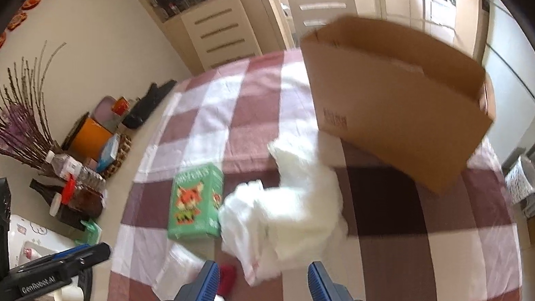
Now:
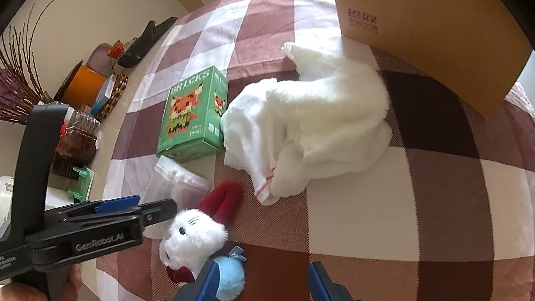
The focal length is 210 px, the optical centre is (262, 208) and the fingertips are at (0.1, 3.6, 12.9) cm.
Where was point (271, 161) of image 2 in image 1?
[257, 255]
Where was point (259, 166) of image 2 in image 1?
[247, 259]
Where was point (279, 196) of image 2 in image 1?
[262, 278]
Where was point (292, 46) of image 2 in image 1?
[275, 148]
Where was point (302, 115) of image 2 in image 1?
[278, 225]
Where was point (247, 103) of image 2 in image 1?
[238, 207]
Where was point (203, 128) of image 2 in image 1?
[206, 224]
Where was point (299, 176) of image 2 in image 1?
[276, 268]
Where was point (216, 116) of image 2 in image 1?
[214, 211]
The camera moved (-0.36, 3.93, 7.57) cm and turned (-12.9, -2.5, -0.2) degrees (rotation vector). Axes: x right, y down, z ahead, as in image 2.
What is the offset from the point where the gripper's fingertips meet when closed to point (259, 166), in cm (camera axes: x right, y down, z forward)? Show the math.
In image 1: (247, 259)
Lens distortion: small
Corrected for the turn = (247, 259) rotated by (12.9, 2.5, 0.2) degrees = (256, 211)
Parallax in y = 211 - 166 = 45 px
Pixels from centre = 211 - 208 = 3 px
Depth = (focal length * move down - pixels from centre * move ahead) / parallax = (210 * 3.93 - 3 * 7.57) / 45 = (825.3 - 22.71) / 45 = 802.59 / 45 = 17.8 cm
Right of the camera = (x - centre x) * depth / focal length = (259 - 262) * 17.8 / 210 = -0.3 cm
Down from the camera = (y - centre y) * depth / focal length = (166 - 208) * 17.8 / 210 = -3.6 cm
From the fingertips = (right, down, depth) - fingertips = (-0.3, -3.6, 17.8) - (0.1, 3.6, 12.9) = (-0.4, -7.2, 4.9) cm
Is that point where the fingertips would close? no
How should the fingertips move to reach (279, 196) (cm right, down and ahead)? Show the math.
In image 1: (262, 278)
Lens distortion: too large to triangulate
Estimated depth: about 17.9 cm
Right of the camera = (x - centre x) * depth / focal length = (279 - 262) * 17.9 / 210 = 1.4 cm
Down from the camera = (y - centre y) * depth / focal length = (196 - 208) * 17.9 / 210 = -1.0 cm
From the fingertips = (right, down, depth) - fingertips = (1.4, -1.0, 17.9) - (0.1, 3.6, 12.9) = (1.3, -4.6, 5.0) cm
Is that point where the fingertips would close? no
